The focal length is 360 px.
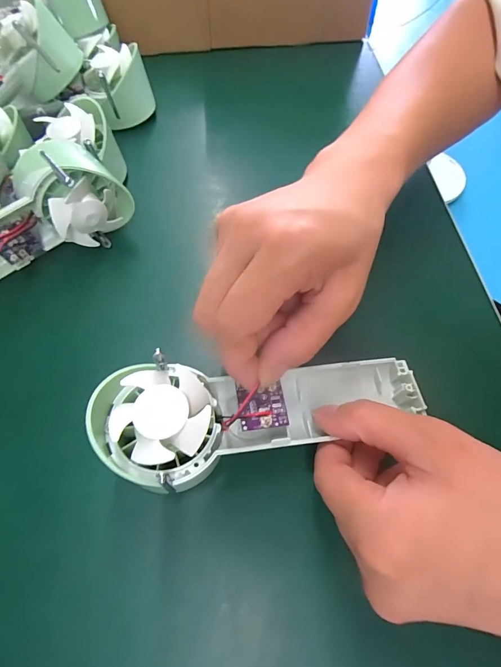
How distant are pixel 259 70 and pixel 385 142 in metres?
0.343

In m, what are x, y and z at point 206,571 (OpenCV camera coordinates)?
(-0.030, 0.164, 0.247)

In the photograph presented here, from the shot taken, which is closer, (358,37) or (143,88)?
(143,88)

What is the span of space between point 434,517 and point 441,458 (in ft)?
0.080

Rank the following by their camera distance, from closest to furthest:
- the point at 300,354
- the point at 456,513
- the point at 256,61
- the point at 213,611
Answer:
the point at 456,513 → the point at 300,354 → the point at 213,611 → the point at 256,61

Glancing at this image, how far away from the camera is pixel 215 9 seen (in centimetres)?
41.6

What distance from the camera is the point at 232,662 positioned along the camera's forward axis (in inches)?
8.06

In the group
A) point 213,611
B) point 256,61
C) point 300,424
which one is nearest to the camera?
point 300,424

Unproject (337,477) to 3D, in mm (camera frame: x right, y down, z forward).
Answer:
(39, 64, 161)

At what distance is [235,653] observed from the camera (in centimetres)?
21.0

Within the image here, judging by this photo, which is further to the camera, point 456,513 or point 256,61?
point 256,61

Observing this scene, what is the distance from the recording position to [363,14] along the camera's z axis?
0.425 meters

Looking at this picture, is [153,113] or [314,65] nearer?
[153,113]

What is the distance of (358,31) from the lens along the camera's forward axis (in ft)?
1.456

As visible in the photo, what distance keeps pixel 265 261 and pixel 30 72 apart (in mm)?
325

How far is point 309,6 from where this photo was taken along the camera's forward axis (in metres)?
0.418

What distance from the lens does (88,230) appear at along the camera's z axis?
0.857 feet

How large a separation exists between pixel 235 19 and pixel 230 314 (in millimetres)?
455

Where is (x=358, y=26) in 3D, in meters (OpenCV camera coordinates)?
(0.131, -0.375, 0.438)

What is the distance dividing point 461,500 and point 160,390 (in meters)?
0.135

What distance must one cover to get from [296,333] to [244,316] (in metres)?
0.031

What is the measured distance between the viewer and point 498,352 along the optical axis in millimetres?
241

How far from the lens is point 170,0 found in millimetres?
396
